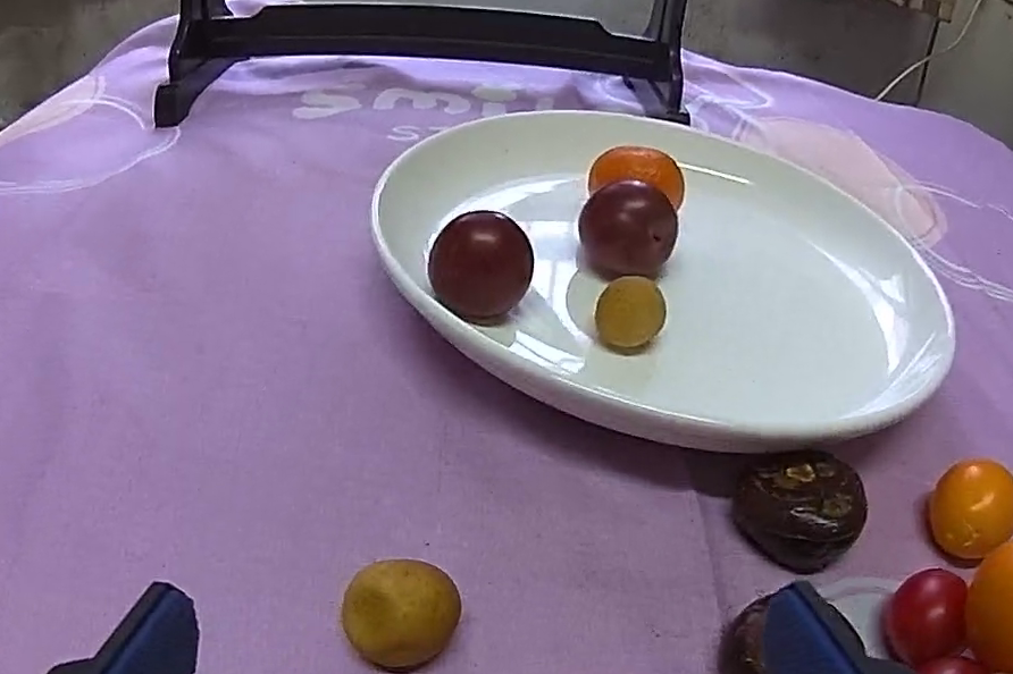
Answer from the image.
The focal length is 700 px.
The white oval plate located at <806, 329> lands on which side, right or left, if the image is flipped side-to-side?
Answer: left
Would lifting the white oval plate located at <806, 329> straight up in the picture leave it on the right side of the image?
Answer: yes
